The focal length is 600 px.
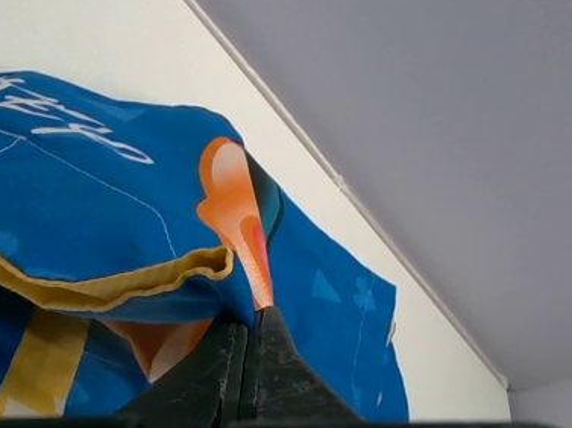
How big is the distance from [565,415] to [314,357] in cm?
65.0

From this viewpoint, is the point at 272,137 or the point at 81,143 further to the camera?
the point at 272,137

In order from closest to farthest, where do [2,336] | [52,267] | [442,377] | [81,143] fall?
[52,267] → [81,143] → [2,336] → [442,377]

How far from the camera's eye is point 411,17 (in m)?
0.57

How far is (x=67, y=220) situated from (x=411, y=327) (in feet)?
1.92

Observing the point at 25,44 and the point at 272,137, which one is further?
the point at 272,137

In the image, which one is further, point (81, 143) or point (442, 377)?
point (442, 377)

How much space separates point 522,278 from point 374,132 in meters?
0.32

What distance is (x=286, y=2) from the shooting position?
56.7 cm

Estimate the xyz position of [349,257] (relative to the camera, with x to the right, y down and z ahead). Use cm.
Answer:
(6.6, 4.5, 61.4)

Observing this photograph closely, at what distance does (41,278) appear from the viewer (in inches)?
6.12

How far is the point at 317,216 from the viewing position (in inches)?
23.61

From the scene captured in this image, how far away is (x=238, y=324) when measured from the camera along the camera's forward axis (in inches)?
5.02

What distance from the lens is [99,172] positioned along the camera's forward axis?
197 millimetres

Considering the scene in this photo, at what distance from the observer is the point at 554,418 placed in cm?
93.6

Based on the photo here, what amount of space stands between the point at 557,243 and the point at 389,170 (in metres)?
0.25

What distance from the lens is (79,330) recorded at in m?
0.30

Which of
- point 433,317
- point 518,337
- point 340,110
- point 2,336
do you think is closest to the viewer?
point 2,336

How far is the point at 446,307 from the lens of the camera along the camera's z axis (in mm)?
851

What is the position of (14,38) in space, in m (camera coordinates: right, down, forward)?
(-0.159, -0.102, 0.350)

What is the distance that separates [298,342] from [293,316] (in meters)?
0.02

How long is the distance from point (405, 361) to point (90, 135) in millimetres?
510

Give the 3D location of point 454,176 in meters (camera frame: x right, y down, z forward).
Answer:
(0.194, -0.042, 0.692)
